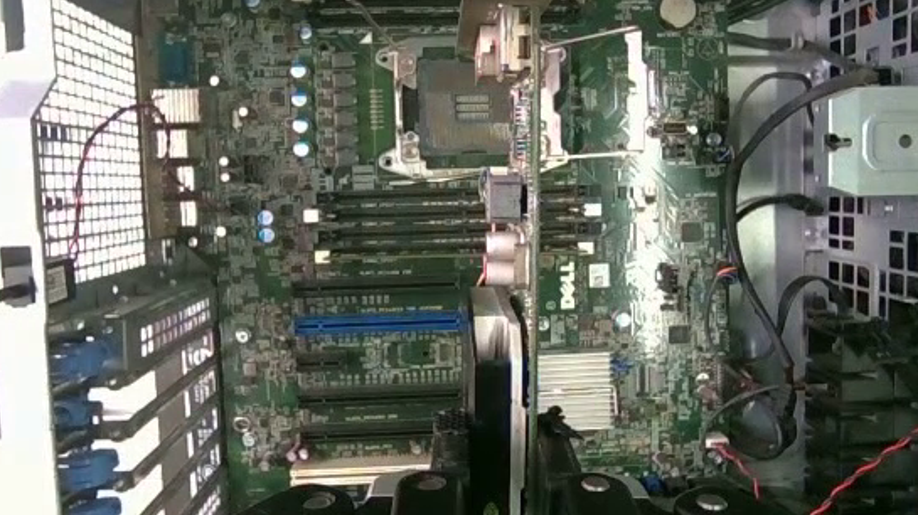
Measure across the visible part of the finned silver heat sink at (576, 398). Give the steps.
True size ≈ 4.4 cm
Edge pixels: (576, 352), (576, 430)
Size in the image = 430 - 352 = 78 px
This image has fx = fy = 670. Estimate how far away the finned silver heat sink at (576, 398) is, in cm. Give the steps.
Distance = focal length · true size / size in the image = 670 · 4.4 / 78 = 37.8 cm
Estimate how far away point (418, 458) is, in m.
0.36
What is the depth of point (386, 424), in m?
0.37
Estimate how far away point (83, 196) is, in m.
0.26
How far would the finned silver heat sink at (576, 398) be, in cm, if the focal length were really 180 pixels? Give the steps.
Distance = focal length · true size / size in the image = 180 · 4.4 / 78 = 10.2 cm
